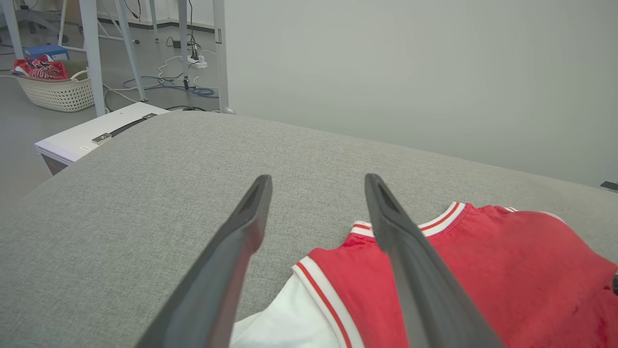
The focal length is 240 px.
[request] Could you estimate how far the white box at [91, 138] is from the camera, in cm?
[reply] 60.7
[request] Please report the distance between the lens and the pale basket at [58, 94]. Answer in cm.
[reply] 92.3
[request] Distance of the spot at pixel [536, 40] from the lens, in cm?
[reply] 47.5
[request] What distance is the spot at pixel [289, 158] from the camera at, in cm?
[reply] 33.5
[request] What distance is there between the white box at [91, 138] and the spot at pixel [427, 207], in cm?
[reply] 80.0
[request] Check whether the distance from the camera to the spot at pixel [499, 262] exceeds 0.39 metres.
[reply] no
